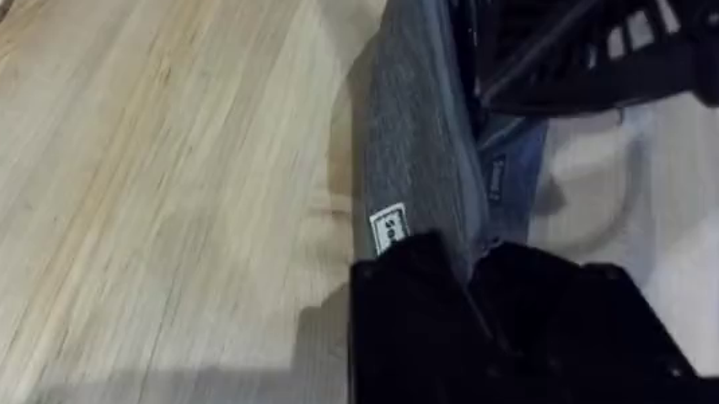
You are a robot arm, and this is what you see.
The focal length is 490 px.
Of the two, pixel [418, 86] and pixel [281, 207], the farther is pixel [281, 207].
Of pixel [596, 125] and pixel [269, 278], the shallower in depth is pixel [269, 278].
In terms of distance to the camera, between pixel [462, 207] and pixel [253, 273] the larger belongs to pixel [253, 273].
